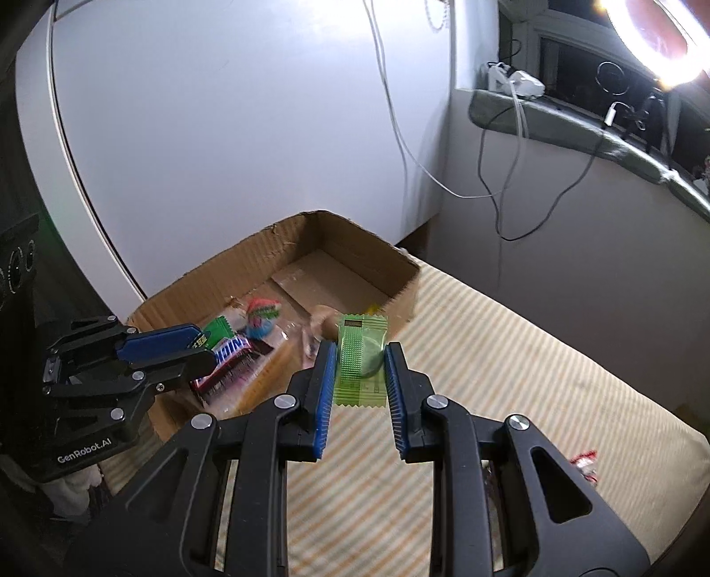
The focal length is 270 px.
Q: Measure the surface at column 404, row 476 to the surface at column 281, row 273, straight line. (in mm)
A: 257
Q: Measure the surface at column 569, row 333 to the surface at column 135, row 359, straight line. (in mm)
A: 773
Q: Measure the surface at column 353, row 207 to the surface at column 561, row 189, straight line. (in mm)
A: 403
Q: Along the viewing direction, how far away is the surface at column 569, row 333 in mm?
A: 517
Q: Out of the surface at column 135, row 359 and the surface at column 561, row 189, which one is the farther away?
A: surface at column 561, row 189
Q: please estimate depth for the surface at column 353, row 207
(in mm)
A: 428
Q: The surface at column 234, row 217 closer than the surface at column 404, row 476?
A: no
